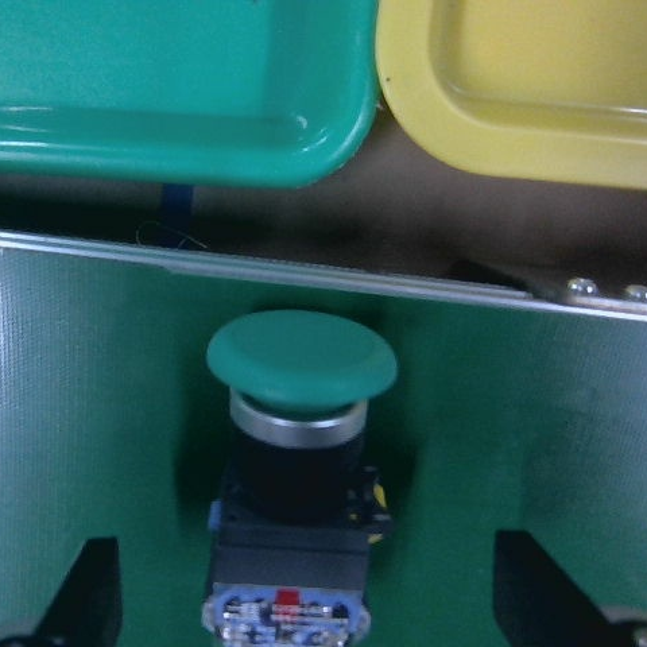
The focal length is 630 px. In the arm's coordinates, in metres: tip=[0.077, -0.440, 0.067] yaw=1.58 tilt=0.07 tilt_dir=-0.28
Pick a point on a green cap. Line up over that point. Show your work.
Green cap: at (299, 360)
Going straight down, the gripper lands at: (302, 549)
Gap right in the picture ~ 0.000 m
Gap up in the picture ~ 0.055 m
Picture right, in the arm's axes = (cos(yaw), sin(yaw)) = (cos(1.58), sin(1.58)) = (-0.009, 1.000)
Picture up, in the arm's axes = (-sin(yaw), cos(yaw)) = (-1.000, -0.009)
Move = gap right * picture right + gap up * picture up = 0.000 * (-0.009, 1.000) + 0.055 * (-1.000, -0.009) = (-0.055, 0.000) m
Target = tip + move = (0.077, -0.440) + (-0.055, 0.000) = (0.022, -0.440) m
Length of the move = sqrt((-0.055)**2 + 0.000**2) = 0.055 m
Lined up before moving (within 0.02 m)? 0.055 >= 0.02, so no
